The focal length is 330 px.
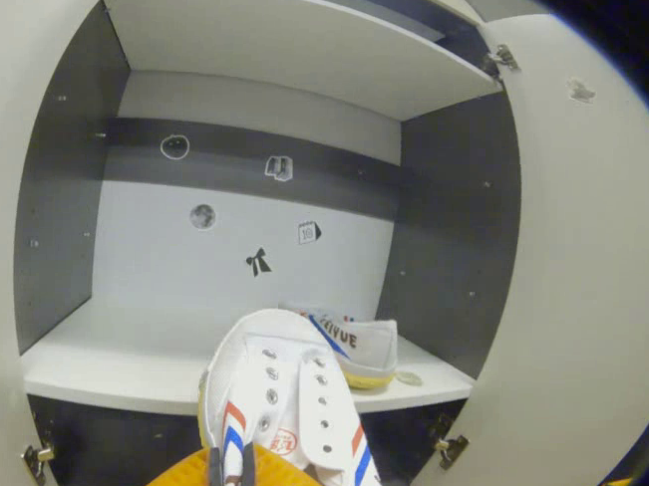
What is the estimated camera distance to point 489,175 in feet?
1.25

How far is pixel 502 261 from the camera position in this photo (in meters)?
0.35

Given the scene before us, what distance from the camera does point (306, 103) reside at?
1.535 feet

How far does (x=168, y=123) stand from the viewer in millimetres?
373

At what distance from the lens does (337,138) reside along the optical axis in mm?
503

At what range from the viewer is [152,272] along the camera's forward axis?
39.7 centimetres

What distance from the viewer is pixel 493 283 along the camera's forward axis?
14.19 inches
